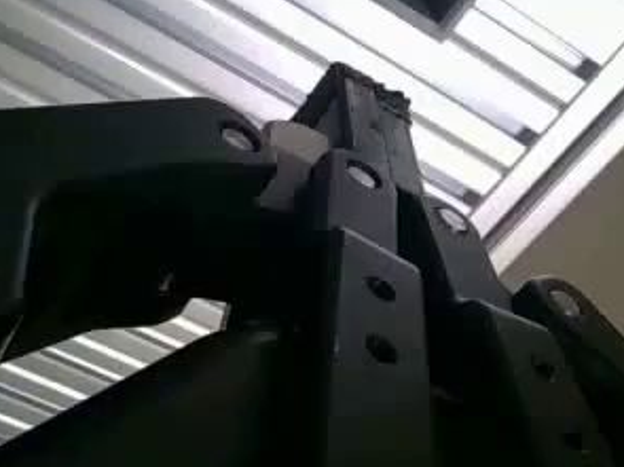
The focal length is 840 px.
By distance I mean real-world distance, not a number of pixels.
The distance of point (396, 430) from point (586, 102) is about 31.4 centimeters.
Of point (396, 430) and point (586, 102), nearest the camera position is point (396, 430).
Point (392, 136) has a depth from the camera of 14.7 centimeters.
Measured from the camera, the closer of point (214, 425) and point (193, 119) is point (214, 425).
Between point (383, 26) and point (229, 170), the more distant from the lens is point (383, 26).
